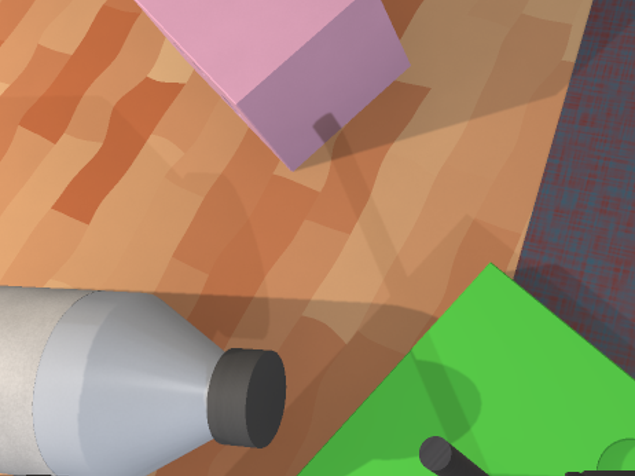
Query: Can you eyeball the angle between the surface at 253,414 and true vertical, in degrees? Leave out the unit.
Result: 0
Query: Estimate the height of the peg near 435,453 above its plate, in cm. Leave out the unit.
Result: 6
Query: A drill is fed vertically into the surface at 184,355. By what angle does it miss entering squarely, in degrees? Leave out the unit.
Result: 42
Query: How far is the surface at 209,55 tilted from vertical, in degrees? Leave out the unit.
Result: 90
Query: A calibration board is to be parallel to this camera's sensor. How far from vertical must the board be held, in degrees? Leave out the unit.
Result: 60
